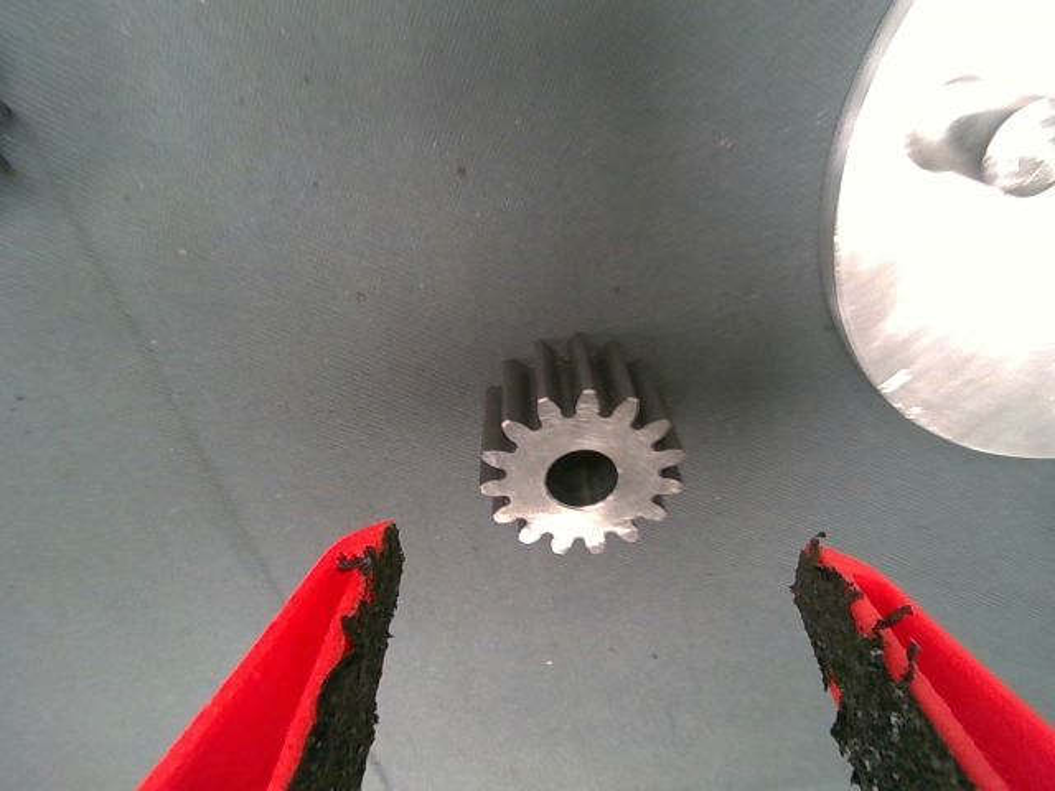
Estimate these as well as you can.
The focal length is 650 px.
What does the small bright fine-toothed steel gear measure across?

about 1.6 in

